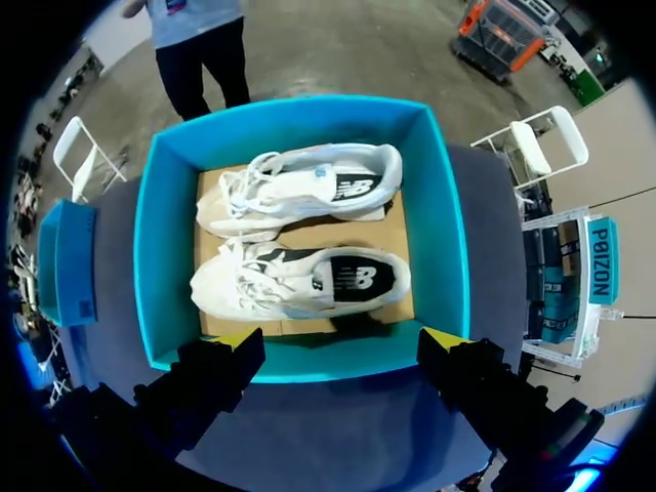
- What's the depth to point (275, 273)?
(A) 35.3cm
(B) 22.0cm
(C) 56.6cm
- B
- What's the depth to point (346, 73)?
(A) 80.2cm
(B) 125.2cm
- B
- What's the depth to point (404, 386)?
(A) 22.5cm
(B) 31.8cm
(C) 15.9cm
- B
